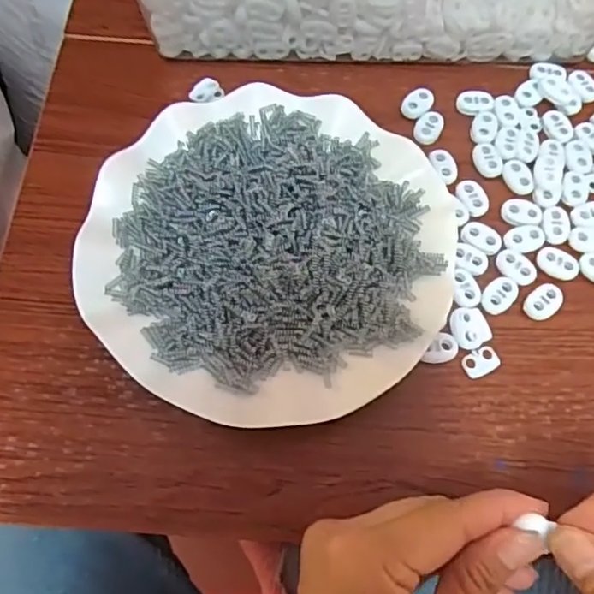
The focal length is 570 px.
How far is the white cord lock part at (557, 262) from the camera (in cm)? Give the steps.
Opposite edges: (536, 254), (578, 275)
Real span: about 2.5 cm
Span in the image = sqrt((578 - 536)^2 + (275 - 254)^2) = 47 px
Distance = focal length * real span / span in the image = 570 * 2.5 / 47 = 30.3 cm
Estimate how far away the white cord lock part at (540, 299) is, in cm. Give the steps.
Opposite edges: (527, 316), (559, 288)
Real span: about 2.3 cm
Span in the image = sqrt((559 - 527)^2 + (316 - 288)^2) = 43 px
Distance = focal length * real span / span in the image = 570 * 2.3 / 43 = 30.5 cm
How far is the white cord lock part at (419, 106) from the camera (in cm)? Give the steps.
Opposite edges: (401, 114), (432, 92)
Real span: about 2.3 cm
Span in the image = sqrt((432 - 401)^2 + (114 - 92)^2) = 38 px
Distance = focal length * real span / span in the image = 570 * 2.3 / 38 = 34.5 cm
